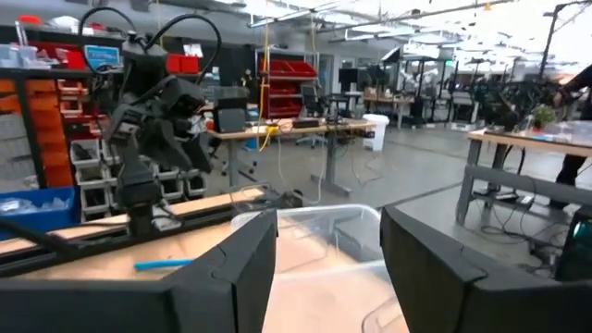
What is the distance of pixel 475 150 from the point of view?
98.35 inches

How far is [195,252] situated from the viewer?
0.67 metres

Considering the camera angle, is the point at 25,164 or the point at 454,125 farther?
the point at 454,125

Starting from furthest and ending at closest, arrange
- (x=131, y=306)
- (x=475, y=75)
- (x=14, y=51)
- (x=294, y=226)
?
(x=475, y=75) > (x=14, y=51) > (x=294, y=226) > (x=131, y=306)

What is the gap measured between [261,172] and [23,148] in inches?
92.13

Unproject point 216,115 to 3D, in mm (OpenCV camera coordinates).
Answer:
(-637, -421, 2351)

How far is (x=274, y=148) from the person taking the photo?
5082mm

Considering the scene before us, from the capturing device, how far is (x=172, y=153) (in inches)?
16.31

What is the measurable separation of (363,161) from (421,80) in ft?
8.46

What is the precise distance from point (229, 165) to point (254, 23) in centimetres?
364.1

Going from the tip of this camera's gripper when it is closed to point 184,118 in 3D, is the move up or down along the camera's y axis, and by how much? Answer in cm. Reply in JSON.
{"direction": "up", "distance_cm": 9.7}

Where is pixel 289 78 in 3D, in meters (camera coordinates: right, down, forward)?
(-0.136, -1.556, 5.142)

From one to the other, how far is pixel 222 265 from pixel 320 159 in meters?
4.47

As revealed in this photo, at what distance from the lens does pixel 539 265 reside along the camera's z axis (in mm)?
2069

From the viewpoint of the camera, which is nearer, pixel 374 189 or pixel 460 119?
pixel 374 189

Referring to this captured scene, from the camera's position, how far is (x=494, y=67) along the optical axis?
17.728 ft

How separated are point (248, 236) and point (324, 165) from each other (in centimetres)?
417.9

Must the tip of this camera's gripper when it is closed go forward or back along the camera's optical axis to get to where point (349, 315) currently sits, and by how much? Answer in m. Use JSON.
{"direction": "forward", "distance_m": 0.389}

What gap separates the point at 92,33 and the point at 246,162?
95.12 inches

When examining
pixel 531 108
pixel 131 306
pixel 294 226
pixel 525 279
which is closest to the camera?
pixel 131 306

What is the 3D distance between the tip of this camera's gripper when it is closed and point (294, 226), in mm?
442

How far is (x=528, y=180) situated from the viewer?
2.16 meters

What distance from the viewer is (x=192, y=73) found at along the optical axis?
2.22 m

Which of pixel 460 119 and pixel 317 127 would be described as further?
pixel 460 119

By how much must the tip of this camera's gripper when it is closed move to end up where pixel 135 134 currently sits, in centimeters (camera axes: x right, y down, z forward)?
(-23.7, -6.6, 30.6)

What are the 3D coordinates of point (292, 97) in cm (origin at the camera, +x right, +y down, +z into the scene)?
(-8.9, -123.5, 520.3)

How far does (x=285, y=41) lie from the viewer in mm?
5650
